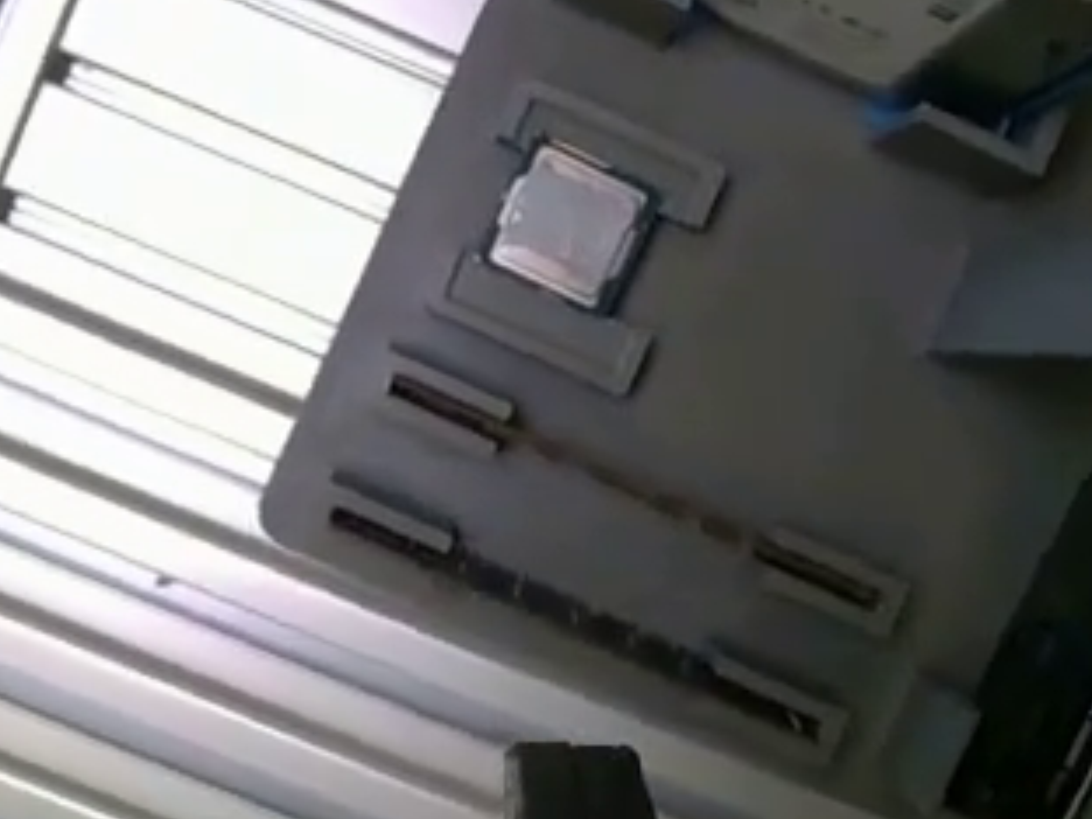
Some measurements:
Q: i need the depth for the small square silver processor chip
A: Its depth is about 35.0 cm.
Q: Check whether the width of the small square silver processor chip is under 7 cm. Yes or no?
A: Yes
